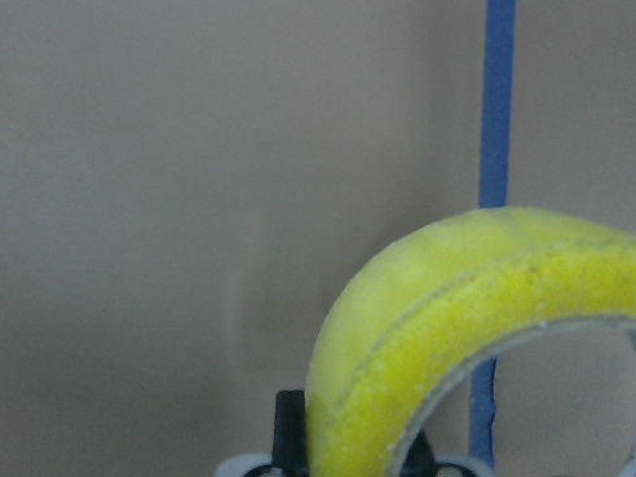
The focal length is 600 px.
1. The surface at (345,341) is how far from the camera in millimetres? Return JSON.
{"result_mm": 137}
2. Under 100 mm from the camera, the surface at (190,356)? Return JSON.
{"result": false}
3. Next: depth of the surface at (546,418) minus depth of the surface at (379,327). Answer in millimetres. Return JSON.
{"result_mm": 90}
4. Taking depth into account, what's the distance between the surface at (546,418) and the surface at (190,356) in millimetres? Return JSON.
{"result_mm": 125}
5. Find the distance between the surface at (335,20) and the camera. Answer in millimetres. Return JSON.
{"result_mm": 187}
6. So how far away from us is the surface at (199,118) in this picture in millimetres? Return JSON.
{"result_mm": 185}
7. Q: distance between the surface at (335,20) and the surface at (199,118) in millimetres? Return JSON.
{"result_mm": 53}
